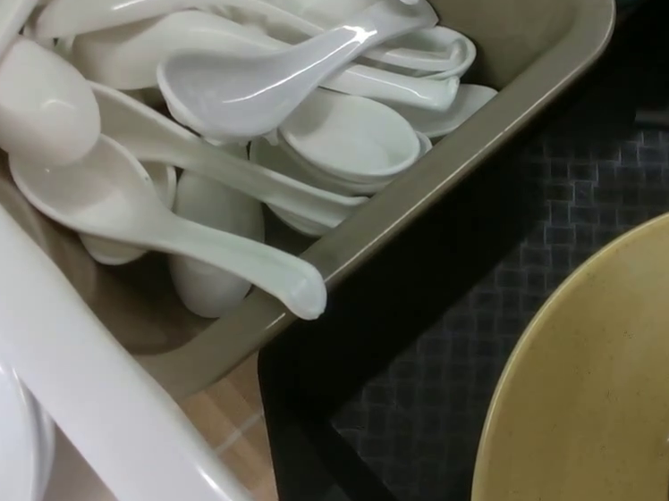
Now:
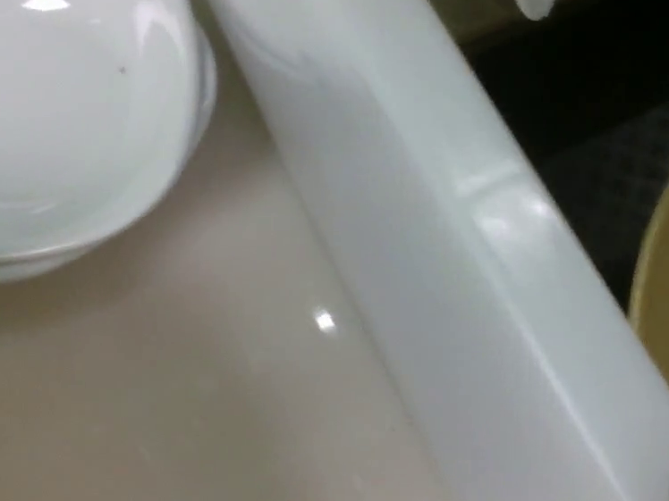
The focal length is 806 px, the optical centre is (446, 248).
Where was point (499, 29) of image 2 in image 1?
[282, 331]
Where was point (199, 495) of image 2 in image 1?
out of view
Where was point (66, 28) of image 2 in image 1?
out of view
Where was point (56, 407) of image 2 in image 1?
out of view
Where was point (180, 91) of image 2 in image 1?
[22, 439]
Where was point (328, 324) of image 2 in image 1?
out of view
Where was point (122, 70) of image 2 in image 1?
out of view
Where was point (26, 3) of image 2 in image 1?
out of view
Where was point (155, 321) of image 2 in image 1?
out of view
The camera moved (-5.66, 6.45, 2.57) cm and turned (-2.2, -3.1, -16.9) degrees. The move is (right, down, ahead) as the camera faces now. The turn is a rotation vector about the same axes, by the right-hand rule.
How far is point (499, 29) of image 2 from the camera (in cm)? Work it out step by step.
Match in image 1: (282, 331)
Lens distortion: small
Without the rotation = (282, 331) rotated by (2.2, 3.1, 16.9) degrees = (314, 255)
Parallax in y = 255 - 29 = 226 px
Pixels from centre = 255 - 248 = 7 px
Depth = (focal length × move down - pixels from centre × move ahead) / parallax = (806 × 6.45 - 7 × 2.57) / 226 = (5198.7 - 17.99) / 226 = 5180.71 / 226 = 22.9 cm
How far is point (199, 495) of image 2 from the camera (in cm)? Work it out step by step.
Match in image 1: out of view, so can't triangulate
Depth ≈ 26.7 cm
